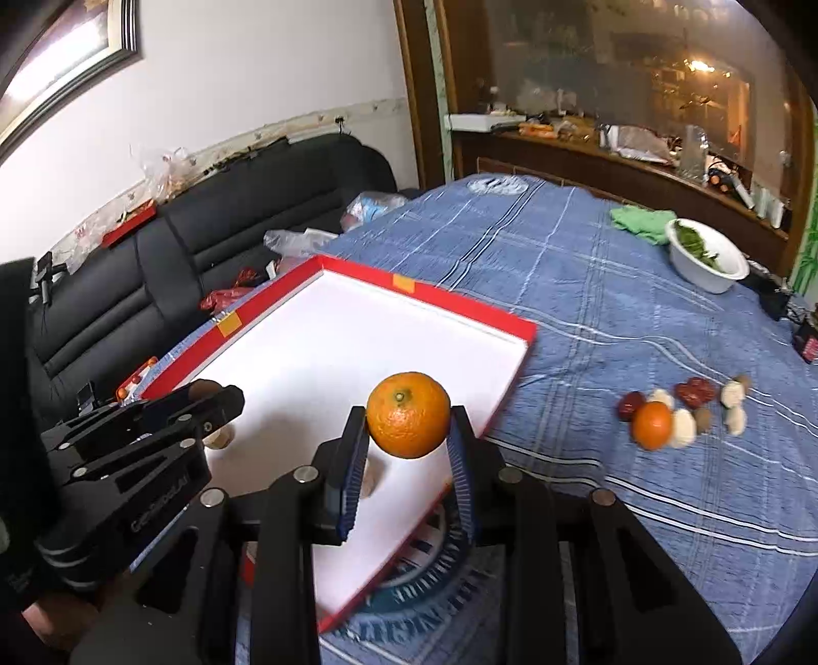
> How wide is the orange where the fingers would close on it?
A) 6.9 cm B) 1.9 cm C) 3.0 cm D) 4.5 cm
C) 3.0 cm
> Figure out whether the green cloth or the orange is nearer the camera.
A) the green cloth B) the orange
B) the orange
